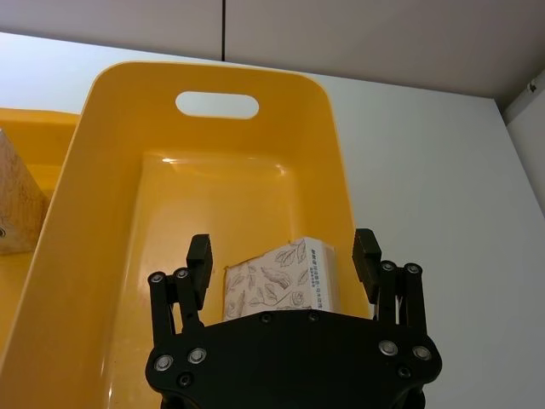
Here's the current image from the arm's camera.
<question>distance from camera to the surface at [421, 97] (inches)?</question>
<answer>21</answer>
<question>Between the surface at [349, 308] and the surface at [191, 290], what's closest to the camera?</question>
<answer>surface at [191, 290]</answer>
<question>Is the surface at [496, 287] less than 7 inches from the camera? Return a boolean.</question>
<answer>false</answer>
<question>Give me the range from the camera to the surface at [370, 235]. (in inches)</question>
<answer>7</answer>
<question>How far apart are the surface at [496, 287] and the surface at [370, 235] in real space, point to point (inches)?</question>
<answer>12</answer>
<question>What depth does the camera see the surface at [344, 76] at (inches)?</question>
<answer>20</answer>
<question>depth of the surface at [381, 121]
(in inches)</question>
<answer>19</answer>
